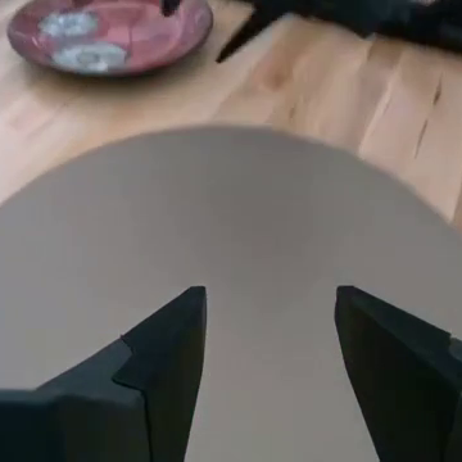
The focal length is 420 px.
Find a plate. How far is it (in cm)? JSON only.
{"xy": [90, 37], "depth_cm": 45.7}
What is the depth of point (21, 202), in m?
0.317
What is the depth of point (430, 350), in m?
0.070
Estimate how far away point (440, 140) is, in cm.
37.5
